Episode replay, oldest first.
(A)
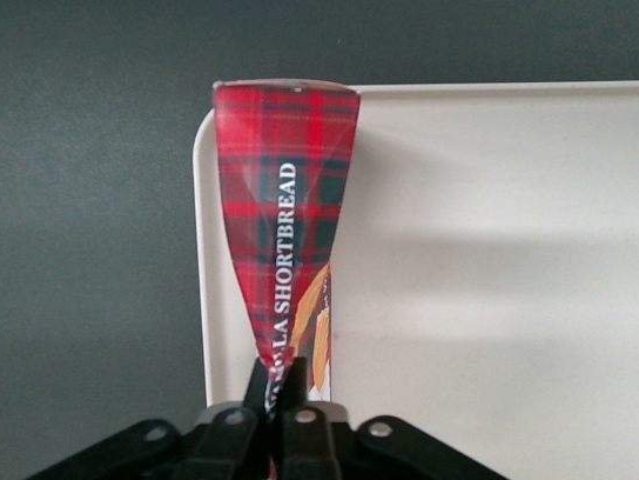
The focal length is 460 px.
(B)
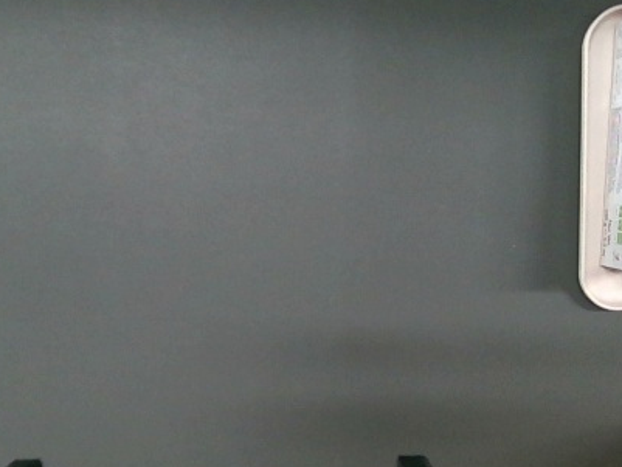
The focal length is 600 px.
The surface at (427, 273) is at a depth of 22 in.
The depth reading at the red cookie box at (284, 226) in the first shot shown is 5 in.
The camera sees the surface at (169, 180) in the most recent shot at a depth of 21 in.
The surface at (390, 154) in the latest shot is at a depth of 22 in.
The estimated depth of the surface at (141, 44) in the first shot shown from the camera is 9 in.
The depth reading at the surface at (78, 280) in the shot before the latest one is 9 in.
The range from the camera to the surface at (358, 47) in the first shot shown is 9 in.
